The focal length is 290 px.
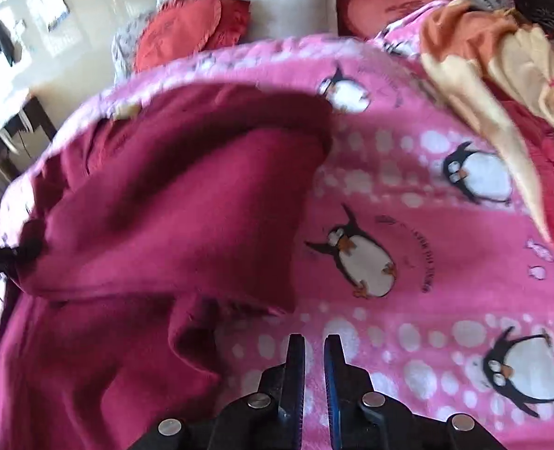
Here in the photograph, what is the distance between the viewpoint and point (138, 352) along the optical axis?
0.454 ft

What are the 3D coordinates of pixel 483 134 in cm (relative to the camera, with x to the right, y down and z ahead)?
(14.8, -7.5, 16.7)

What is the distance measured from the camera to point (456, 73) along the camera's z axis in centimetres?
21.2

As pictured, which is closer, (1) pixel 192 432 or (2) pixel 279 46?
(1) pixel 192 432

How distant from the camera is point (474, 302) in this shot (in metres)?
0.13

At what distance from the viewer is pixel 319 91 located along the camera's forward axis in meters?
0.21

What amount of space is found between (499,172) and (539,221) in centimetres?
4.3

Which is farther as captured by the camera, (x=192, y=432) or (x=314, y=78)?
(x=314, y=78)

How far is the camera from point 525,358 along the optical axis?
3.81 inches

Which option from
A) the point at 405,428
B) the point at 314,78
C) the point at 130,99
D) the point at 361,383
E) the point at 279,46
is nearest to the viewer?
the point at 405,428

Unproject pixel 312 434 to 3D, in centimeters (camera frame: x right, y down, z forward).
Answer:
(1.4, 9.6, 10.7)

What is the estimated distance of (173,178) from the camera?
0.590 ft

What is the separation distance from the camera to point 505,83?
0.21 meters

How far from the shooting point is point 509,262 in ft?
0.43

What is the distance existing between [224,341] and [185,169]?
10.8 centimetres

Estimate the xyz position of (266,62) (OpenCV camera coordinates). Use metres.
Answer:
(-0.013, -0.149, 0.234)

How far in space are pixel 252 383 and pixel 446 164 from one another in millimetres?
176

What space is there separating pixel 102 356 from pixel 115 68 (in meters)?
1.10

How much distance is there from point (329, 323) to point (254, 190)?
79 mm

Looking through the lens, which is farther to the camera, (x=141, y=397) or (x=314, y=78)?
(x=314, y=78)

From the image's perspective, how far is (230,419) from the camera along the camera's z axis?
61 mm

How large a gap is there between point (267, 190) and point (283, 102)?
78 mm

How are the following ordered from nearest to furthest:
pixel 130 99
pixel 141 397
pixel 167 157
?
1. pixel 141 397
2. pixel 167 157
3. pixel 130 99
